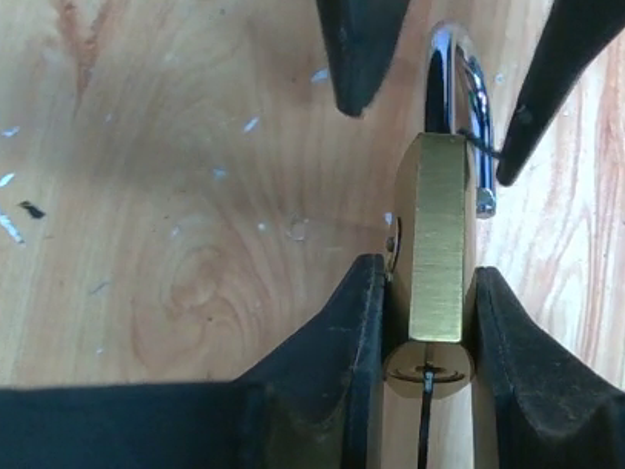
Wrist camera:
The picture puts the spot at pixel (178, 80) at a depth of 0.17 m.
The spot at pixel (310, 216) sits 0.16 m from the camera.
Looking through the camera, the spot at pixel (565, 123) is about 0.17 m away.
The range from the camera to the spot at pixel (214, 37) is 0.17 m.
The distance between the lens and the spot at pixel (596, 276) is 0.16 m.
